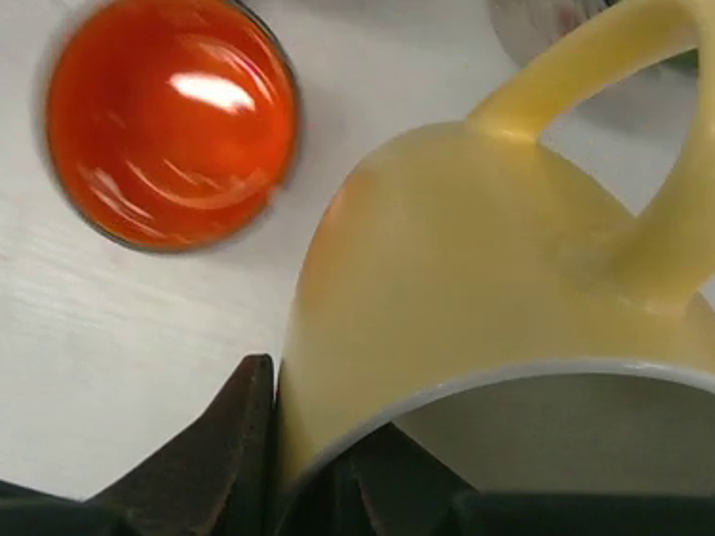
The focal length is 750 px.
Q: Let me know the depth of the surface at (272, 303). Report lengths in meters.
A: 0.343 m.
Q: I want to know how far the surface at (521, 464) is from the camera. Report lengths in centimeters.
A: 15.3 cm.
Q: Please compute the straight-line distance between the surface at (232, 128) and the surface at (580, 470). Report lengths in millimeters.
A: 223 mm.
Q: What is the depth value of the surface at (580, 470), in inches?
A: 5.8 in.
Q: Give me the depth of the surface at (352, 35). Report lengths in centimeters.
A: 32.5 cm.
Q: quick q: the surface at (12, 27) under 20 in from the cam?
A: Yes.
